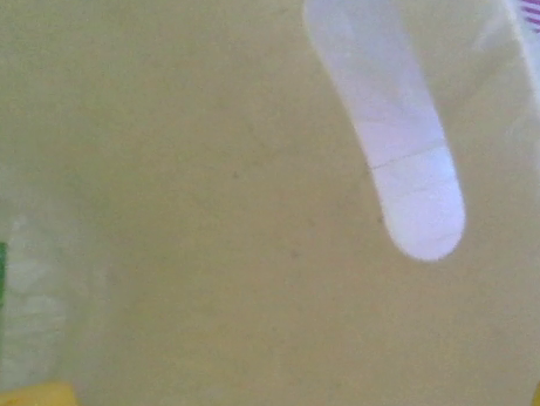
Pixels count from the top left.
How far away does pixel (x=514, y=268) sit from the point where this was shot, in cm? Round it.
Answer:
11 centimetres.
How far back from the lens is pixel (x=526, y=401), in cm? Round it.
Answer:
11 centimetres.
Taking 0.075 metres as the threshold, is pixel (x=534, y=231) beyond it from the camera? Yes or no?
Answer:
Yes.
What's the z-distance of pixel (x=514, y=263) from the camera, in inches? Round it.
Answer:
4 inches.
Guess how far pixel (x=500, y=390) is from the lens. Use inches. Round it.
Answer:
4 inches.
